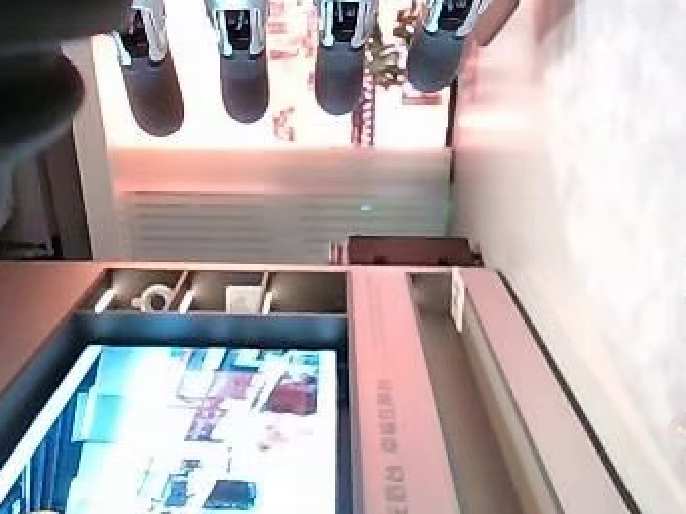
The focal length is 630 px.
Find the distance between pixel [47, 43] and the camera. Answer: The camera is separated from pixel [47, 43] by 5.3 centimetres.
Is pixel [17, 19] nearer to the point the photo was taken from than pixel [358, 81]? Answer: yes
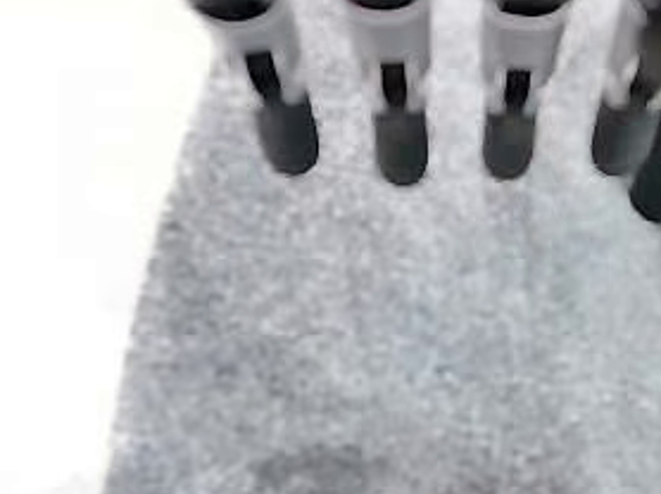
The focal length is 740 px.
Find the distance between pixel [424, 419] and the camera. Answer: The camera is separated from pixel [424, 419] by 56.4 centimetres.
